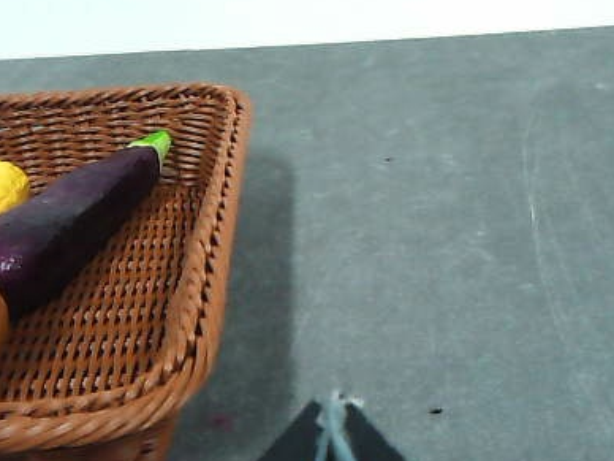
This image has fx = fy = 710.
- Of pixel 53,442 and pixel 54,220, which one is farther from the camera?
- pixel 54,220
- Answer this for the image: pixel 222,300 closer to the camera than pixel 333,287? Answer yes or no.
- yes
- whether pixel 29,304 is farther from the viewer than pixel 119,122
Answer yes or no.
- no
